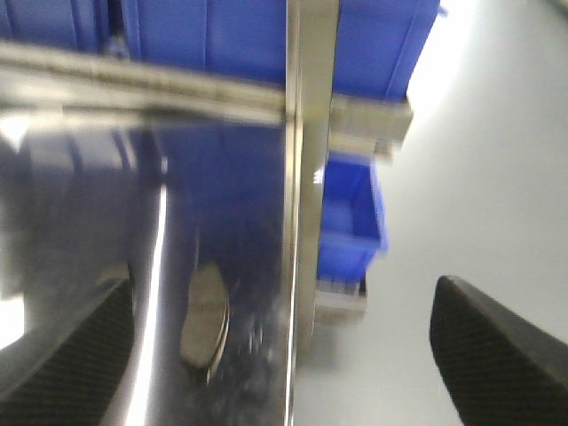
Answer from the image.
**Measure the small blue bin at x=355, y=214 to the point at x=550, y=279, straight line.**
0.733 metres

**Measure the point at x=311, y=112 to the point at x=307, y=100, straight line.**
0.018 metres

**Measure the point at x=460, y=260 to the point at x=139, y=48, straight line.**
1.261 metres

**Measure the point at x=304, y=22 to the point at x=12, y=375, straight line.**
0.524 metres

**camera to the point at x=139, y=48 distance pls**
0.666 metres

